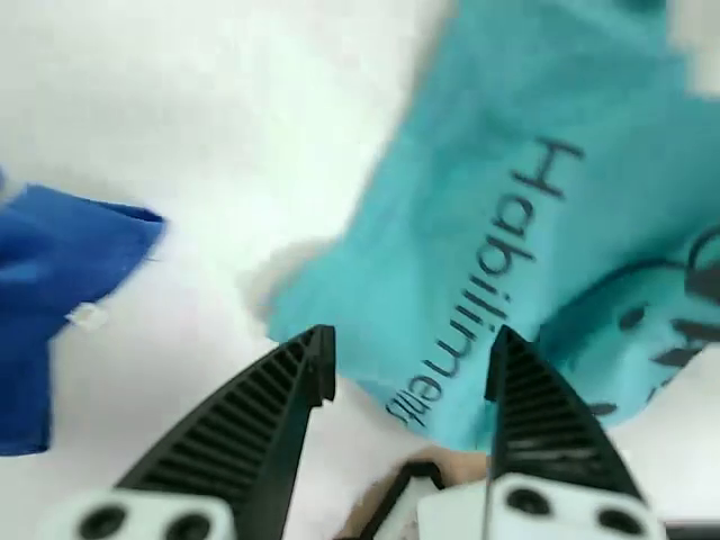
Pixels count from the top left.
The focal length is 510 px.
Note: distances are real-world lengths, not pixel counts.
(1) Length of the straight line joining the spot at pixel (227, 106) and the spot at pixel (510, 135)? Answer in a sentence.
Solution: The spot at pixel (227, 106) and the spot at pixel (510, 135) sit about 10.9 cm from each other.
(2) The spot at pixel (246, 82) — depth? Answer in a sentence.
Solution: The distance from the camera to the spot at pixel (246, 82) comes out to 19.1 cm.
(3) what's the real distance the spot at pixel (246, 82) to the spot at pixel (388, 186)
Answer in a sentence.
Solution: In the real scene, the spot at pixel (246, 82) and the spot at pixel (388, 186) are separated by 6.7 cm, point to point.
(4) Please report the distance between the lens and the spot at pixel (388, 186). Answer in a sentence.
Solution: As far as I can tell, the spot at pixel (388, 186) is 20.5 cm from the camera.
